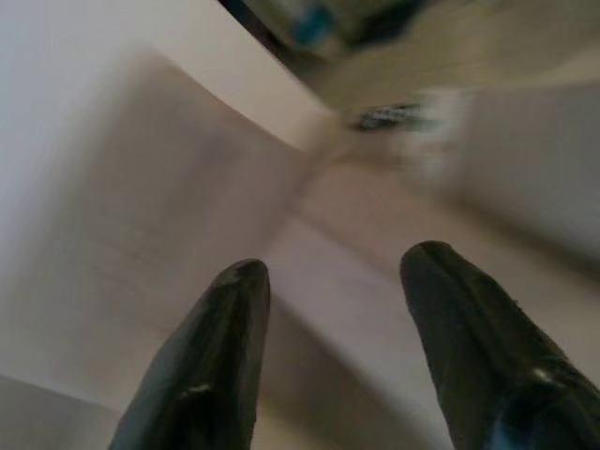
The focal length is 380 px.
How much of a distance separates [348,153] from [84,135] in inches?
23.47

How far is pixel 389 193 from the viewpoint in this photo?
0.757m

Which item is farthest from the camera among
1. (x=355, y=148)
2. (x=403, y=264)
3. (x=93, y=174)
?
(x=355, y=148)

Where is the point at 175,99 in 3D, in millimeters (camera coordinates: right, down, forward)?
(-242, -256, 740)

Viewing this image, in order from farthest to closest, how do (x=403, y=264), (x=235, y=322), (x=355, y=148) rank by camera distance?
(x=355, y=148) → (x=403, y=264) → (x=235, y=322)

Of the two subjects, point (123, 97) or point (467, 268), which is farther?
point (123, 97)

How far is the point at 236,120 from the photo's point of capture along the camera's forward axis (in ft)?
2.469

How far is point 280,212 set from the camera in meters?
0.764

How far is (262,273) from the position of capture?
91 mm

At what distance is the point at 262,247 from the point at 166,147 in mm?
265

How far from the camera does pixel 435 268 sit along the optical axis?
0.085 m

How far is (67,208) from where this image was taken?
0.715 meters

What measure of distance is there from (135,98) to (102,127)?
0.094 m

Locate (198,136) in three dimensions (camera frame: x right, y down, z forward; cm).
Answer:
(-19.4, -18.0, 72.7)

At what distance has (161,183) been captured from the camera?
71.9 cm

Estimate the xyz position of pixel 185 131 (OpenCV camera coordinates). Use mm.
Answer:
(-218, -189, 724)

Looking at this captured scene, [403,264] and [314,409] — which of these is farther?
[314,409]

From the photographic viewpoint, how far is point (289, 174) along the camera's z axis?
770mm

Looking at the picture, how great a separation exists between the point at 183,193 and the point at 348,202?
1.061 ft

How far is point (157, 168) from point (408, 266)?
2.276 ft

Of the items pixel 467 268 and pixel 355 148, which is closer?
pixel 467 268

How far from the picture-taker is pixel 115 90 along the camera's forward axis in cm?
80.3

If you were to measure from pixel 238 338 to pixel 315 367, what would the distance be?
2.487ft
